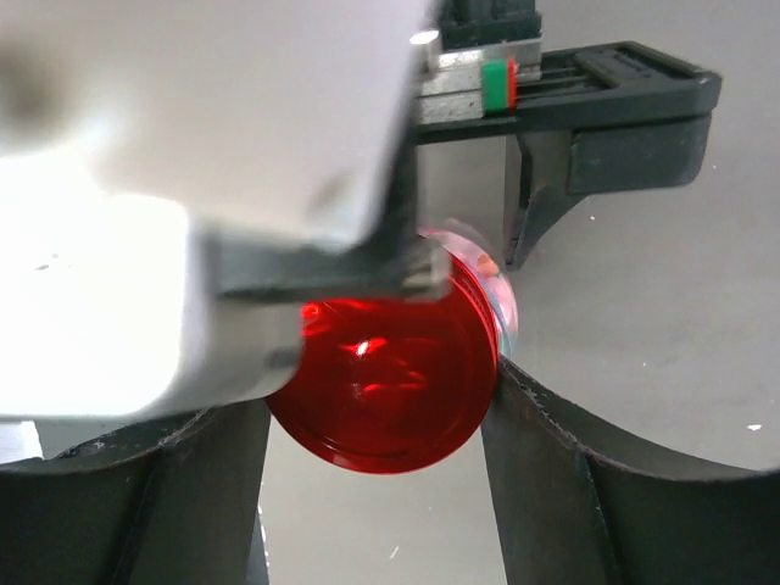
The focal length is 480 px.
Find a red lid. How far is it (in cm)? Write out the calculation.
Location: (388, 393)
Edges: (273, 414), (497, 344)
Size in the image = sqrt((497 - 273)**2 + (414 - 344)**2) = 235 px
Physical size ~ 6.2 cm
Depth = focal length * physical size / size in the image = 480 * 6.2 / 235 = 12.7 cm
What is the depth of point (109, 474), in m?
0.060
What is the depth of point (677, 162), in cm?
7.8
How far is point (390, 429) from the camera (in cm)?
12.2
